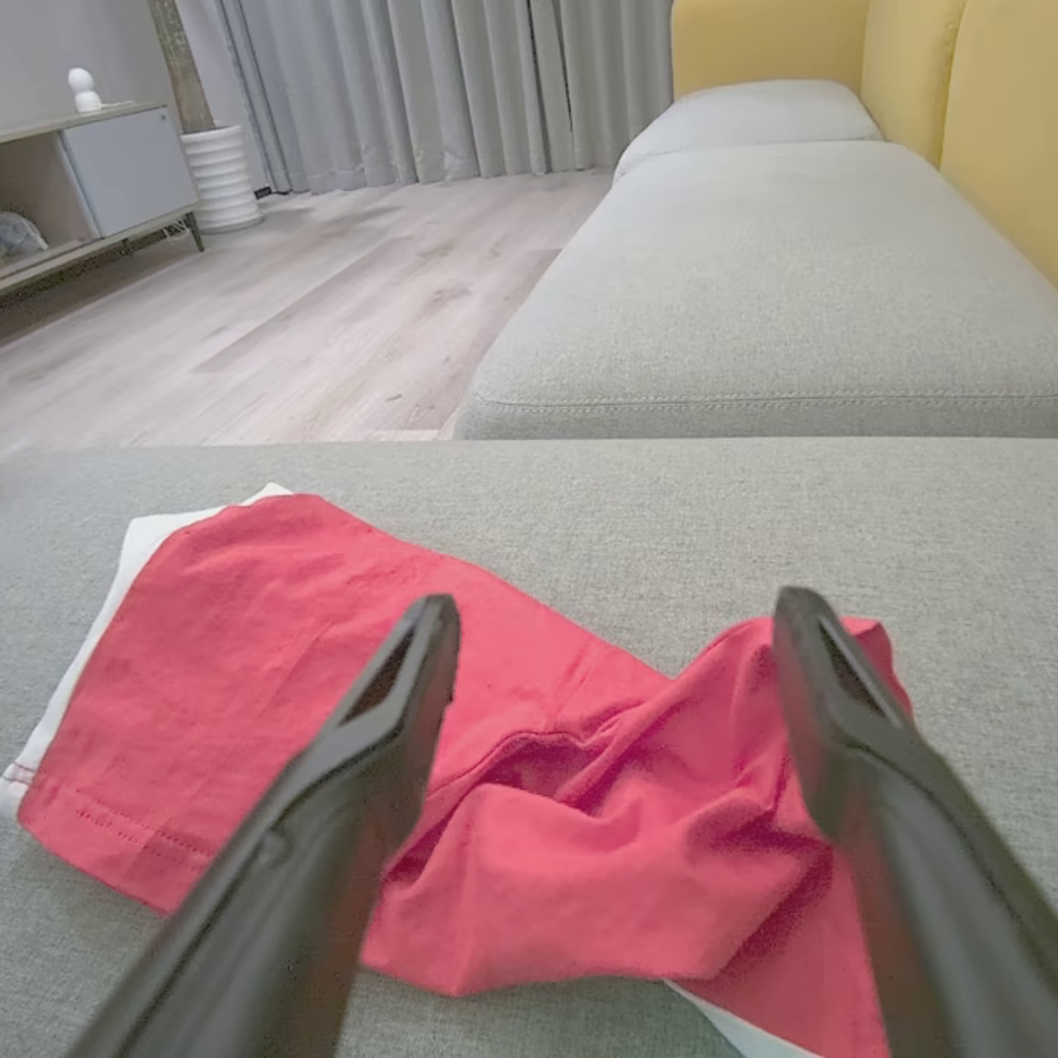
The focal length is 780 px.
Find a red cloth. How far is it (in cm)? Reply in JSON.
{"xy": [614, 855], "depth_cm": 18.9}
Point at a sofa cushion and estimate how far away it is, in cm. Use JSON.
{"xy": [782, 295], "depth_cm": 69.3}
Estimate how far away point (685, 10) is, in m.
2.594
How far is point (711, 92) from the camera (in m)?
2.463
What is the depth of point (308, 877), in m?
0.068
